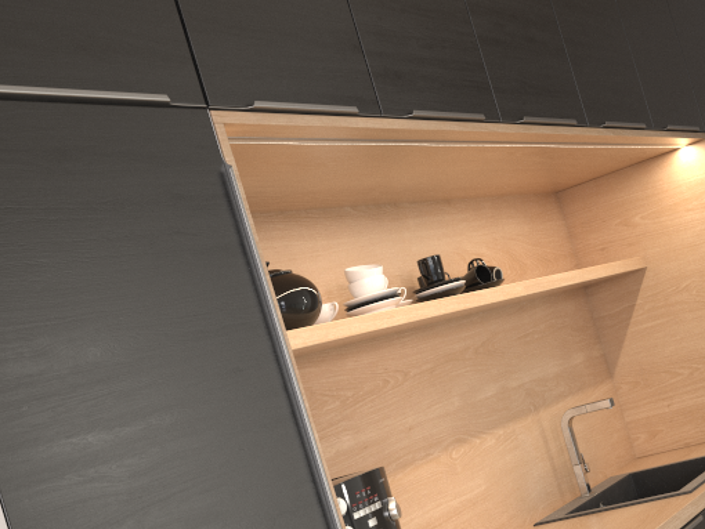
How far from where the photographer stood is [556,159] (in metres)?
3.62

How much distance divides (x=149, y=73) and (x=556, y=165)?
2.03 m

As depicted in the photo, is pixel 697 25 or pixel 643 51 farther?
pixel 697 25

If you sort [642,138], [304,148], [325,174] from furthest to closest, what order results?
[642,138]
[325,174]
[304,148]

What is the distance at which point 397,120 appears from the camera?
250cm

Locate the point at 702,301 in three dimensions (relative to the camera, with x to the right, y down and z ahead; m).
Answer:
(1.23, 0.13, 4.22)

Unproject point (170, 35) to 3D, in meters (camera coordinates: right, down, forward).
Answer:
(-0.28, -0.36, 2.00)

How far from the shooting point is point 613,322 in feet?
14.5

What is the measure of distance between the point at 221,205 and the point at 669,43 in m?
2.60

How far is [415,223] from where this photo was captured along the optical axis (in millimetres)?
3622

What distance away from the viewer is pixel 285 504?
6.16 ft

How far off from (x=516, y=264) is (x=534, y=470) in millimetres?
714

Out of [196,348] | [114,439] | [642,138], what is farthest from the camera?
[642,138]

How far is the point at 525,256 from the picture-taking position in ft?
13.6

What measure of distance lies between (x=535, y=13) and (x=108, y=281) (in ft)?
6.10

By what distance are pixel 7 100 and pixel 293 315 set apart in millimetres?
1073

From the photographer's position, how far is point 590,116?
336 cm

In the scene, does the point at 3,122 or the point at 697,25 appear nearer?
the point at 3,122

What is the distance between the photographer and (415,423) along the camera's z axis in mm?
3310

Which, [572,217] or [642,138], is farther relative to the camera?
[572,217]

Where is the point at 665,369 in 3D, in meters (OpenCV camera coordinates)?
(1.13, 0.38, 4.32)

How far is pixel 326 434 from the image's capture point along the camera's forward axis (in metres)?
2.99

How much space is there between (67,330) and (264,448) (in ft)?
1.27
